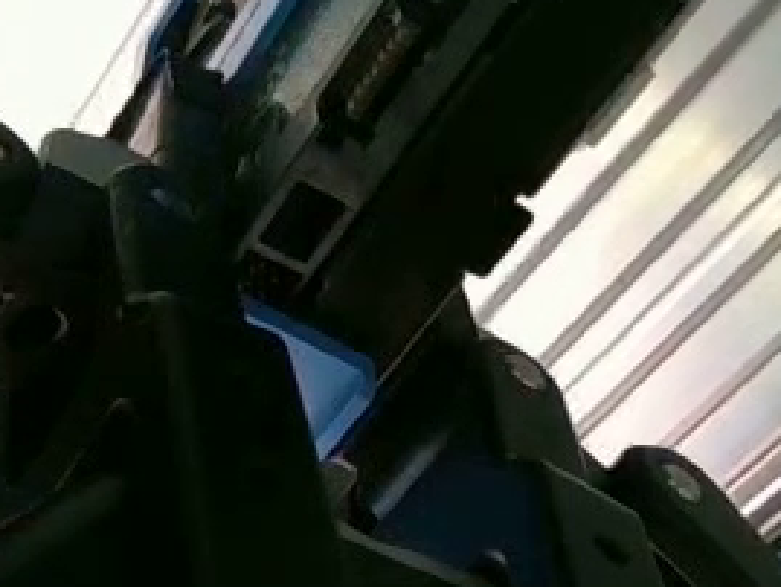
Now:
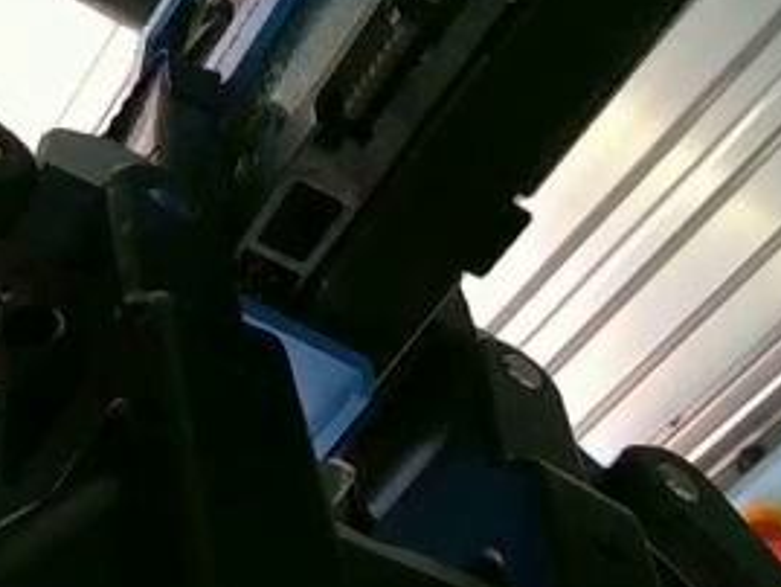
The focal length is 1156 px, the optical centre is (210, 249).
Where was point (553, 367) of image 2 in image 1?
[669, 347]
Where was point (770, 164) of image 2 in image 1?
out of view
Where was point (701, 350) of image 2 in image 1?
out of view
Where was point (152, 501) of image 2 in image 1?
on the gripper
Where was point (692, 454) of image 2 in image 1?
out of view
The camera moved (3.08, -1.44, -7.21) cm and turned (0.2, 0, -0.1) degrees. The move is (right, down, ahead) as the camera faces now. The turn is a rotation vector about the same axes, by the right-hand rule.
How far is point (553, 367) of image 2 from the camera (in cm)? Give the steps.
In image 1: (669, 347)
Lens distortion: small
Corrected for the turn = (669, 347) rotated by (-0.2, 0, 0.1) degrees = (669, 352)
Disparity in x = 669 - 553 = 116 px
Pixels from centre = 669 - 210 = 459 px
Depth = (focal length * move right - pixels from centre * move ahead) / disparity = (1156 * 3.08 - 459 * (-7.21)) / 116 = (3560.48 - (-3309.39)) / 116 = 6869.87 / 116 = 59.2 cm
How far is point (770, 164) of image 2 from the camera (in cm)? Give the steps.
In image 1: out of view, so can't triangulate
Depth ≈ 52.3 cm
